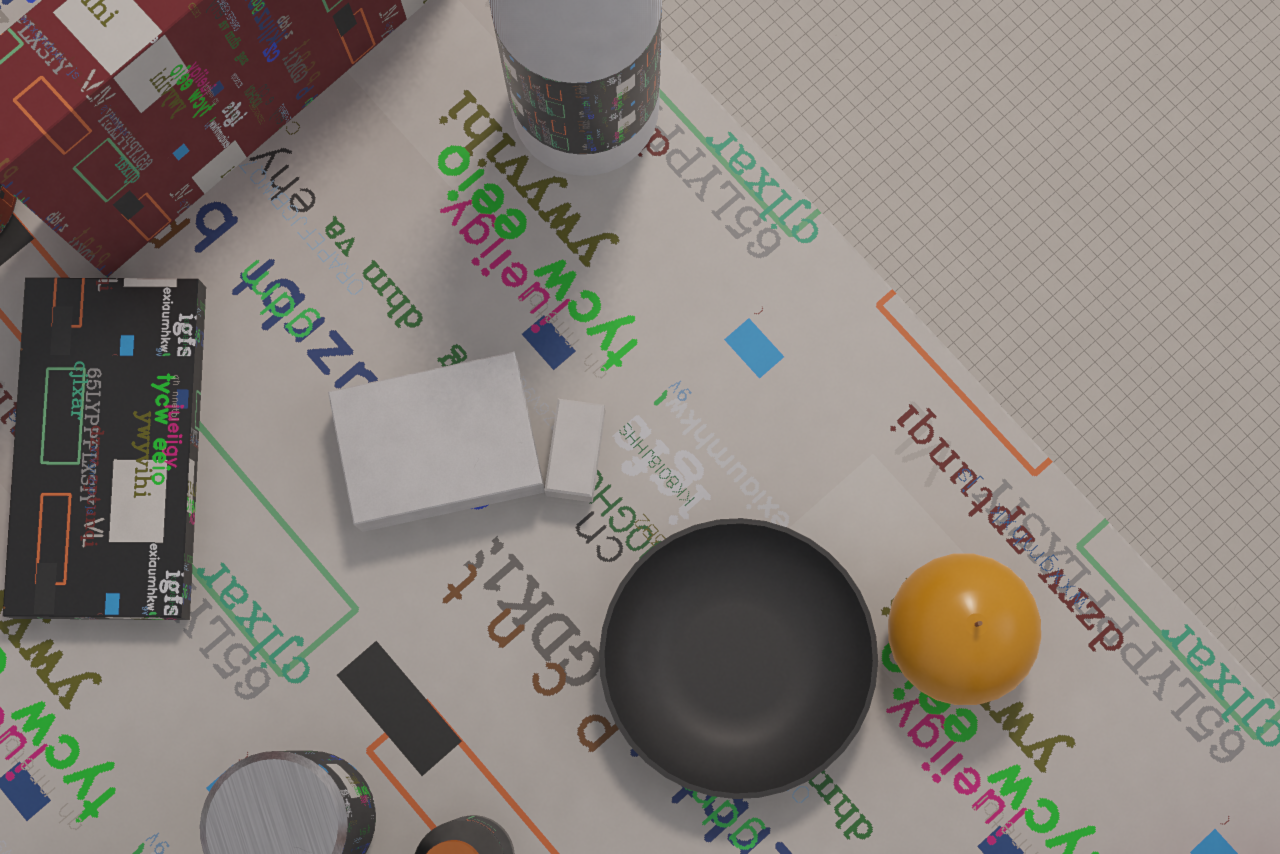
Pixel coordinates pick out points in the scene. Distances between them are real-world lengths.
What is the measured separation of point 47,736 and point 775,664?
411mm

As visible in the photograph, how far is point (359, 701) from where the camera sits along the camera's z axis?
41.05 inches

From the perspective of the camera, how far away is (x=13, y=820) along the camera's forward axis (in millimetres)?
1032

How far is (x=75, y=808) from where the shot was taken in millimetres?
1033

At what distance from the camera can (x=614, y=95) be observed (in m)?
0.973

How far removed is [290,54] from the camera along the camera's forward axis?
103.0 cm

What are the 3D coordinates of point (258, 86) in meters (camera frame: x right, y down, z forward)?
(-0.213, -0.190, 1.032)

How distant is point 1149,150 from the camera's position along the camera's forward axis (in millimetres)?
1889

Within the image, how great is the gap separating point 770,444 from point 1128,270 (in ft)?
3.009

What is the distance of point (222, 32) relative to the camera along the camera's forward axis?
0.951 metres

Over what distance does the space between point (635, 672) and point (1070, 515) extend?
26.5 cm

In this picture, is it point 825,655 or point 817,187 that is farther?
point 817,187

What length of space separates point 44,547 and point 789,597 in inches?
16.48

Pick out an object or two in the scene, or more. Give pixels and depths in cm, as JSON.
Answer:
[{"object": "bowl", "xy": [738, 658], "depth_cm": 104.3}]

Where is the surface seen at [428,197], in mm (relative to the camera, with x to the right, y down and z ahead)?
(-125, -135, 1093)

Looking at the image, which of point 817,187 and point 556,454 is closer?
point 556,454

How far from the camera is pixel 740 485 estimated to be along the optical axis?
1.064 m

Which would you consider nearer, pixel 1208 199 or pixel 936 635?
pixel 936 635
